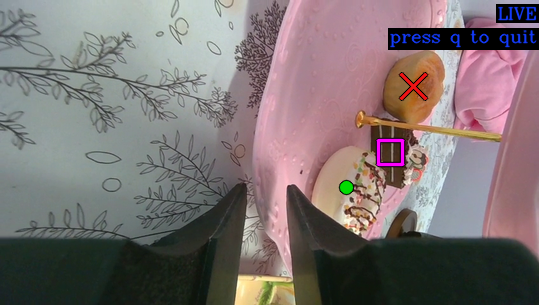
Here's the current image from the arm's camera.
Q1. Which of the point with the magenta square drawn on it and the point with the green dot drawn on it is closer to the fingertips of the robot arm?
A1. point with the green dot drawn on it

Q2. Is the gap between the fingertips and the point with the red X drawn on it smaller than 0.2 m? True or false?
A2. true

